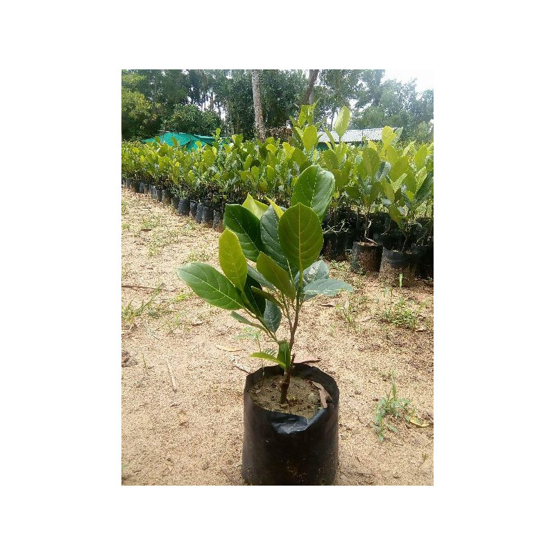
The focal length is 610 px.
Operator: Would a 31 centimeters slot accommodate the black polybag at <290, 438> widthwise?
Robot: yes
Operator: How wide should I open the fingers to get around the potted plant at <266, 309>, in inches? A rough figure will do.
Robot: Around 10 inches across.
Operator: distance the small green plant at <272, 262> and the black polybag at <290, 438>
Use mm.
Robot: approx 296 millimeters
